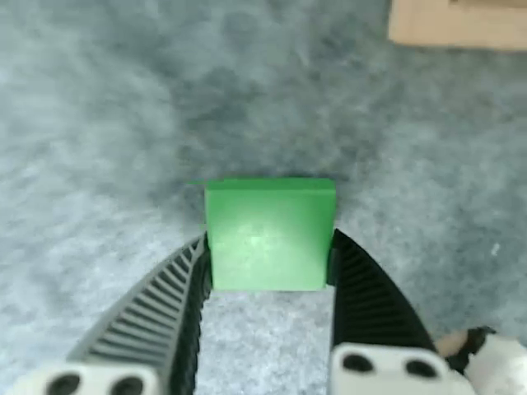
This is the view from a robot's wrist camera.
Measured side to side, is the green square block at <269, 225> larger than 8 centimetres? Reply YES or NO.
NO
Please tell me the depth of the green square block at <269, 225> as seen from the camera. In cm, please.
The green square block at <269, 225> sits about 11.2 centimetres away.
